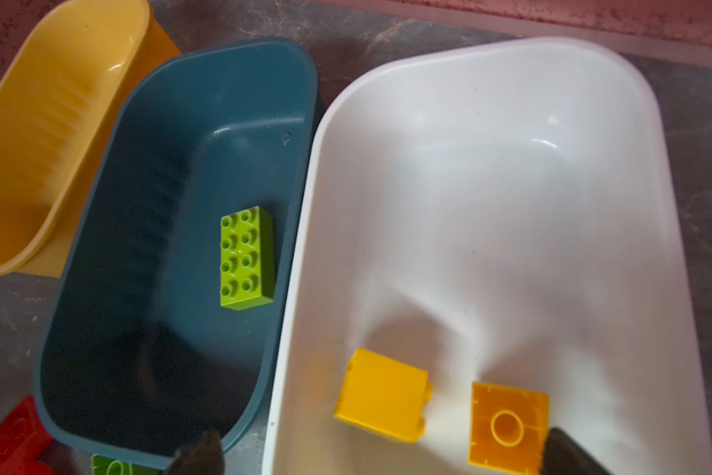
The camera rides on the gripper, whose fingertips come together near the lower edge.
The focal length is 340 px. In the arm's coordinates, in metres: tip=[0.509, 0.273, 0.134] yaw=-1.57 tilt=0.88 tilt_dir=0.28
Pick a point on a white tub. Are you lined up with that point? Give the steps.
White tub: pixel (476, 55)
Going straight down, the gripper lands at: (426, 428)
Gap right in the picture ≈ 0.043 m
Gap up in the picture ≈ 0.170 m
Picture right, in the arm's axes = (cos(yaw), sin(yaw)) = (cos(-1.57), sin(-1.57)) = (0.001, -1.000)
Picture up, in the arm's axes = (-sin(yaw), cos(yaw)) = (1.000, 0.001)
Move = gap right × picture right + gap up × picture up = 0.043 × (0.001, -1.000) + 0.170 × (1.000, 0.001) = (0.170, -0.043) m
New position = tip + move = (0.509, 0.273) + (0.170, -0.043) = (0.679, 0.230) m
Length of the move = √(0.170² + (-0.043)²) = 0.175 m
Lined up (within 0.02 m)? 0.175 ≥ 0.02, so no
